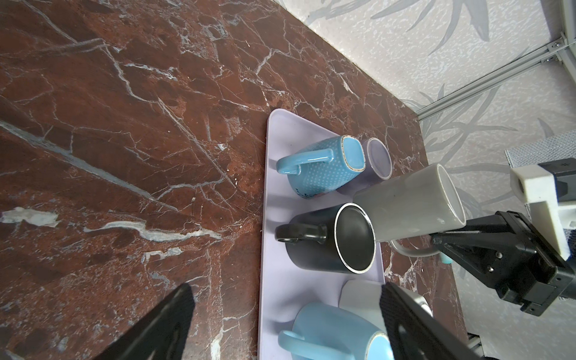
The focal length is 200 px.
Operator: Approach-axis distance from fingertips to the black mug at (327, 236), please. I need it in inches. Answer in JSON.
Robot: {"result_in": 5}
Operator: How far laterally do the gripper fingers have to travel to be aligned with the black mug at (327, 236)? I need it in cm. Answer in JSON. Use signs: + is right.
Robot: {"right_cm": 5}
